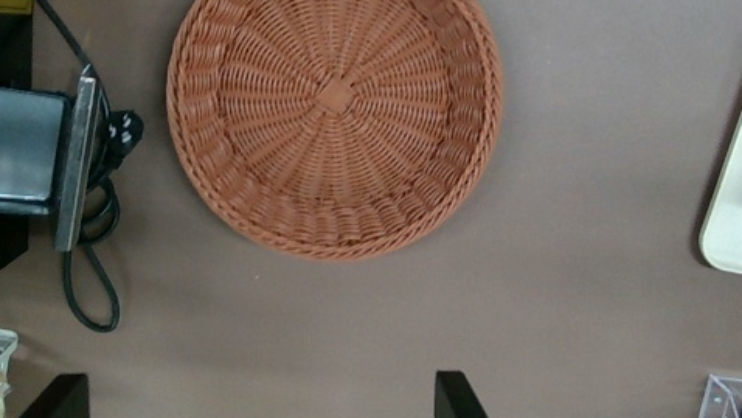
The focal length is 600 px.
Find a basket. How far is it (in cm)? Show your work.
Pixel: (336, 95)
Endpoints: (166, 94), (500, 94)
Span in the image = 500 - 166 = 334 px
True span ~ 29.0 cm
Depth = focal length * true span / span in the image = 600 * 29.0 / 334 = 52.1 cm
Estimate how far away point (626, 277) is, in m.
0.618
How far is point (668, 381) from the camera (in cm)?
63.9
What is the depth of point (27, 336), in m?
0.610
